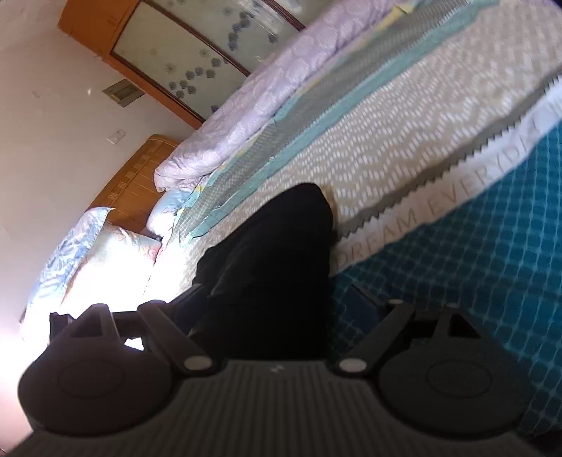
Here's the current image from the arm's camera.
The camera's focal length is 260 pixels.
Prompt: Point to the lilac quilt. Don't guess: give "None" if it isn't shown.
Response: (267, 88)

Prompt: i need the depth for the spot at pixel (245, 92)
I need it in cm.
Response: 115.8 cm

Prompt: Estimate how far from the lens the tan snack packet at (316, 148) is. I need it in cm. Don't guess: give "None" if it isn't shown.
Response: None

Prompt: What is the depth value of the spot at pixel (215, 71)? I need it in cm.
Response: 184.0 cm

